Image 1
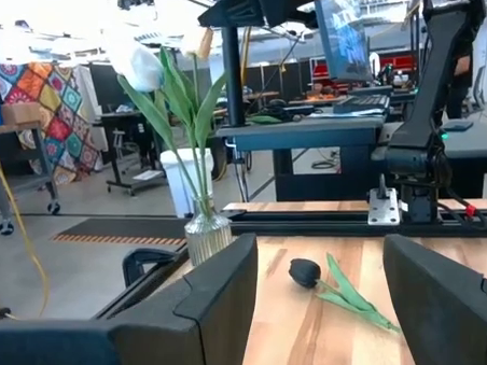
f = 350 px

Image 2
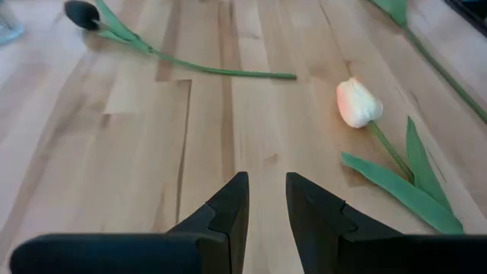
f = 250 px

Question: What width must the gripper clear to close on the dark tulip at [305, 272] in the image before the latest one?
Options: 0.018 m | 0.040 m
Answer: 0.040 m

